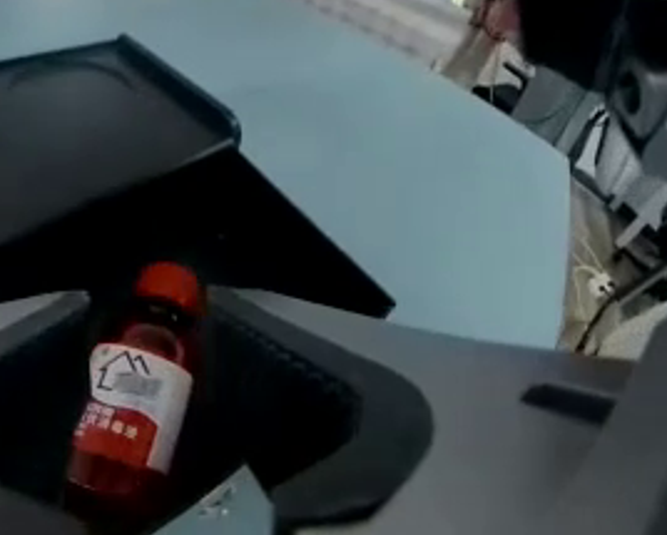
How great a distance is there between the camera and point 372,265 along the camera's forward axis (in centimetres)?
30.8

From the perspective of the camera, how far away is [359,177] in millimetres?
367

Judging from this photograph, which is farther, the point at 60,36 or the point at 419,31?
the point at 419,31

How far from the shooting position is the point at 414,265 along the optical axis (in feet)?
1.077

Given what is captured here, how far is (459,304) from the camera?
325 millimetres

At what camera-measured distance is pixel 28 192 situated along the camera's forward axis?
0.425 ft

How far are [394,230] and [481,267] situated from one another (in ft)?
0.289

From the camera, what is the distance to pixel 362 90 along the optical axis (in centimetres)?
49.4

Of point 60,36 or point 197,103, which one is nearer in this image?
point 197,103

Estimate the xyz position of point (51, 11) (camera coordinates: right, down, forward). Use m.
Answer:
(-0.365, -0.337, 0.326)

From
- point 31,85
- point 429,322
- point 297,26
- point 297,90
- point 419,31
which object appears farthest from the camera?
point 419,31

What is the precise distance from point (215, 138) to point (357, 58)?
0.462 meters

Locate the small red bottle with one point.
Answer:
[138, 389]

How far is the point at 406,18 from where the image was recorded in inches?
39.31

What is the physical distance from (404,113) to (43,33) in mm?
484

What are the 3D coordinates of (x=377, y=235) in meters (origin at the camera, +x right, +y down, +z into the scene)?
(0.035, -0.025, 0.331)

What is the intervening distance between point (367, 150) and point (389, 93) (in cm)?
17.3

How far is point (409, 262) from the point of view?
328 millimetres
